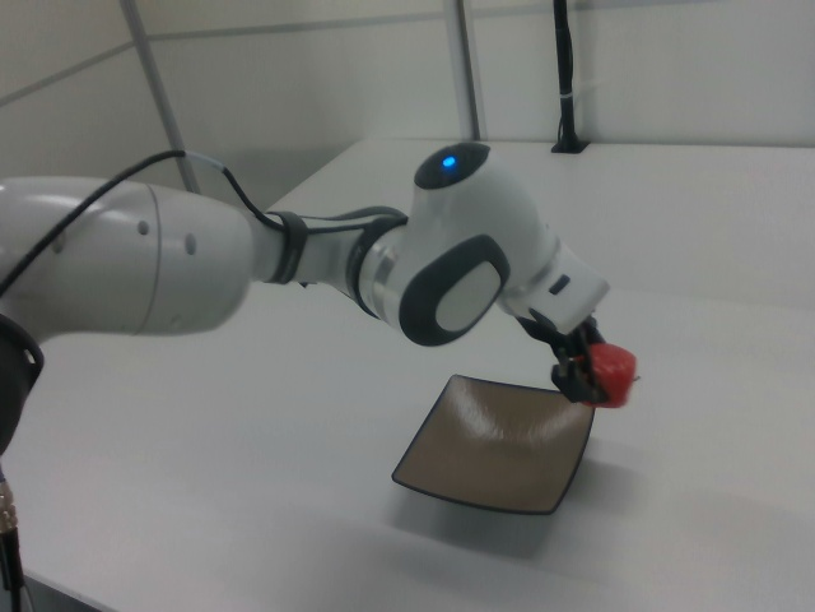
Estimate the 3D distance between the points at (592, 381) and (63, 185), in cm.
55.4
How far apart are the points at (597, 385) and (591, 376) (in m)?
0.016
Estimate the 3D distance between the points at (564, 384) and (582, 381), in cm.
1.8
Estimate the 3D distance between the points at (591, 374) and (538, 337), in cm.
8.0
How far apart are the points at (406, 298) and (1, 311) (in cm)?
30.7
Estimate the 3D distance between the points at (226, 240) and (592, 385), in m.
0.451
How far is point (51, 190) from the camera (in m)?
0.496
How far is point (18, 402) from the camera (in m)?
0.464
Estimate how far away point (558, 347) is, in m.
0.795
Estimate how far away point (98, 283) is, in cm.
49.8
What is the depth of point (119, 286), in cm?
50.5
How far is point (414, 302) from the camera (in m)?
0.655
